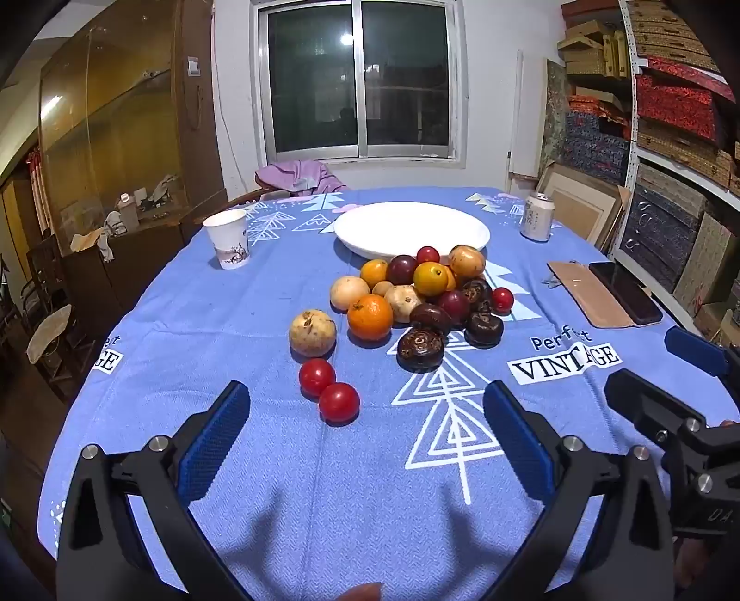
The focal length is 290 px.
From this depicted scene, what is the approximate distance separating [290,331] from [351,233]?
26.8 centimetres

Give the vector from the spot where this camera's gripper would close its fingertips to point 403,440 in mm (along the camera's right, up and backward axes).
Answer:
(28, -65, -62)

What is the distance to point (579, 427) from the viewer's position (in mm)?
177

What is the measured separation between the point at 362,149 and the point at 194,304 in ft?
4.807

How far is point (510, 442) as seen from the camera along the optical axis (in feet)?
0.266

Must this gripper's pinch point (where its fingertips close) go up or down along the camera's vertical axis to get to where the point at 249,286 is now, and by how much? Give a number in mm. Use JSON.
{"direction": "up", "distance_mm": 60}

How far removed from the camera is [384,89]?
50.70 inches

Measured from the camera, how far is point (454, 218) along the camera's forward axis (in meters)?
0.514

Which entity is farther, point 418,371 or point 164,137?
point 164,137

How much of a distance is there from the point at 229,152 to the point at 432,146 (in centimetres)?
118.3

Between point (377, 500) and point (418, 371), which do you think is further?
point (418, 371)

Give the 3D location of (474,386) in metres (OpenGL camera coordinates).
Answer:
(0.096, -0.072, -0.232)

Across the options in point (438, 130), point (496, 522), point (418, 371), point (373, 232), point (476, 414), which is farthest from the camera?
point (438, 130)

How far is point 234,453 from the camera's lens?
0.181 meters

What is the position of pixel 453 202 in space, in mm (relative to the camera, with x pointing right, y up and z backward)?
(223, 259, -665)

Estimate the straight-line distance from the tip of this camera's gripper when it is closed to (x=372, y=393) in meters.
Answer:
0.113

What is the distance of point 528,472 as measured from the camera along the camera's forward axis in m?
0.065

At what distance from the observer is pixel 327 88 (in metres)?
1.270

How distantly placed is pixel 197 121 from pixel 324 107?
72.8cm

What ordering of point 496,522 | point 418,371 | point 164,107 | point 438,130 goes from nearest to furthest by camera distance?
point 496,522, point 418,371, point 164,107, point 438,130

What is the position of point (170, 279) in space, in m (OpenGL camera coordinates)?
(-0.330, 0.043, -0.399)

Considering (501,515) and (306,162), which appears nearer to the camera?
(501,515)

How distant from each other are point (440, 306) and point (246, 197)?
1.195 metres

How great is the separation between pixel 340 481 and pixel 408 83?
70.86 inches

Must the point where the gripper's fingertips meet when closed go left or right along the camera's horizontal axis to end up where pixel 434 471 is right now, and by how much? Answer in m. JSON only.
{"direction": "right", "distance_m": 0.048}

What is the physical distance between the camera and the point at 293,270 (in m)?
0.414

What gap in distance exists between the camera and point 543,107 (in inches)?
44.95
